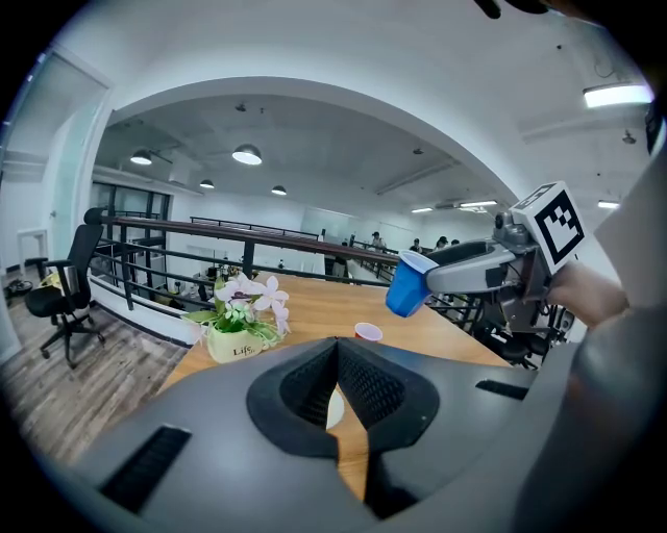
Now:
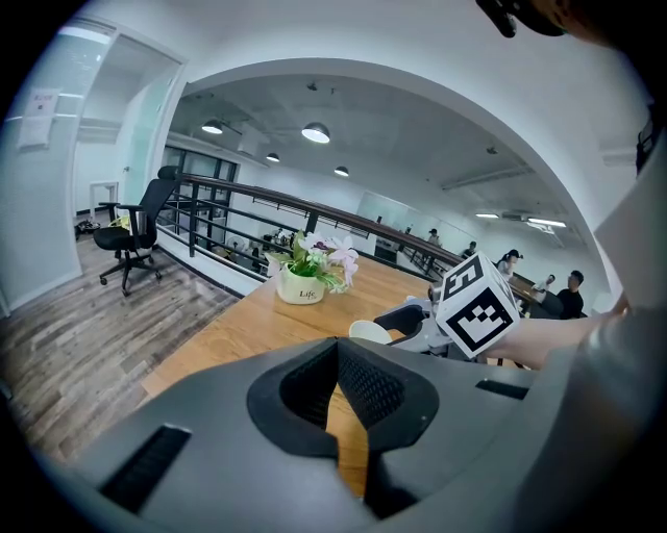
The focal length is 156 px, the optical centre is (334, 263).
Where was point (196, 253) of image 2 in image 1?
[135, 305]
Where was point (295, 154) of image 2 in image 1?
[229, 178]
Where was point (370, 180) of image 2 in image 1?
[308, 196]
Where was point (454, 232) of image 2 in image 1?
[395, 231]
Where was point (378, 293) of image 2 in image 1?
[329, 318]
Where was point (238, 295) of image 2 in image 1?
[186, 345]
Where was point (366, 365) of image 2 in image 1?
on the gripper
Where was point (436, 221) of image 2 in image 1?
[376, 224]
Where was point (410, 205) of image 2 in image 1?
[349, 214]
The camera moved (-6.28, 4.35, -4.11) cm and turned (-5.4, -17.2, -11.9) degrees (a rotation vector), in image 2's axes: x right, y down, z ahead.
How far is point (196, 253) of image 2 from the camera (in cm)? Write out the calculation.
In image 1: (135, 305)
Lens distortion: too large to triangulate
Depth ~ 151.2 cm
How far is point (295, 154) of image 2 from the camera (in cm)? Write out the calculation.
In image 1: (229, 178)
Lens distortion: too large to triangulate
Depth ~ 567.1 cm
